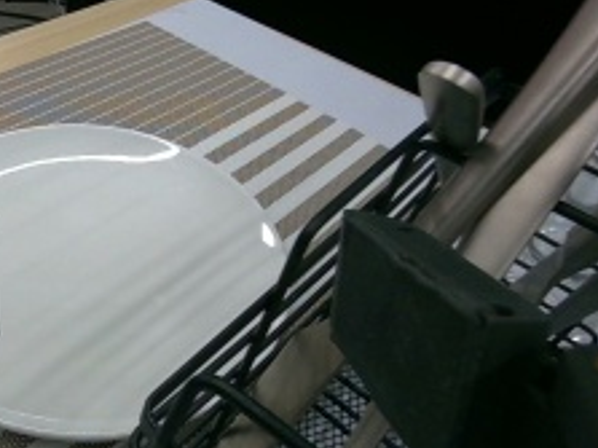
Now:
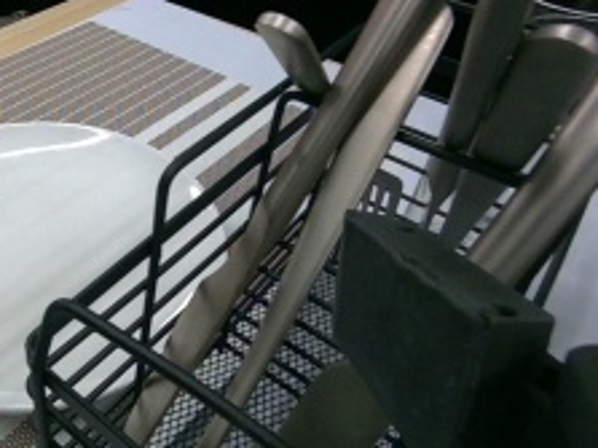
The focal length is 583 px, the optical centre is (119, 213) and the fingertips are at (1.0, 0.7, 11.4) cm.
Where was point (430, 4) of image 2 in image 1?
out of view
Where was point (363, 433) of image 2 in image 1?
out of view
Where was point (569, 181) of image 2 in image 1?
out of view
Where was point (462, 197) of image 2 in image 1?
out of view
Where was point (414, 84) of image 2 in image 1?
[581, 151]
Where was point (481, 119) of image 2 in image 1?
out of view
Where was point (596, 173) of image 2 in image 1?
out of view
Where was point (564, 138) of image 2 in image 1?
out of view
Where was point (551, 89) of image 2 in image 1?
out of view
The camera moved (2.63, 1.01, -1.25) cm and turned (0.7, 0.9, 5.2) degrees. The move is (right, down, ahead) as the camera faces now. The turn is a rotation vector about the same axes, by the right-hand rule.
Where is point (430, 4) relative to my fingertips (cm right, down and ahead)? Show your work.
Same point in image 1: out of view, so can't triangulate
Estimated depth: about 14.1 cm
Right of the camera = (x - centre x) * depth / focal length = (430 - 119) * 14.1 / 583 = 7.5 cm
Down from the camera = (y - centre y) * depth / focal length = (4 - 213) * 14.1 / 583 = -5.1 cm
From the fingertips = (right, down, depth) - fingertips = (7.5, -5.1, 14.1) - (1.0, 0.7, 11.4) = (6.5, -5.8, 2.7) cm
Between the fingers? no
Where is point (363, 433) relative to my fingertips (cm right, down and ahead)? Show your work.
Same point in image 1: out of view, so can't triangulate
Estimated depth: about 14.3 cm
Right of the camera = (x - centre x) * depth / focal length = (363 - 119) * 14.3 / 583 = 6.0 cm
Down from the camera = (y - centre y) * depth / focal length = (433 - 213) * 14.3 / 583 = 5.4 cm
From the fingertips = (right, down, depth) - fingertips = (6.0, 5.4, 14.3) - (1.0, 0.7, 11.4) = (5.0, 4.7, 2.9) cm
Between the fingers? no
